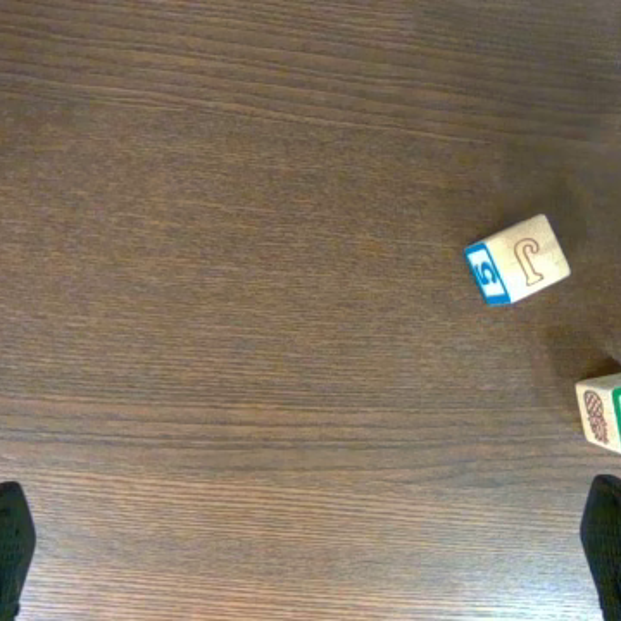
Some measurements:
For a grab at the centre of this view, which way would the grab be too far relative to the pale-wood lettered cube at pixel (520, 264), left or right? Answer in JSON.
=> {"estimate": "left"}
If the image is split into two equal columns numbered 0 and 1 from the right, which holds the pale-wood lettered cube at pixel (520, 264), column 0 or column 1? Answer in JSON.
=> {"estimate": "column 0"}
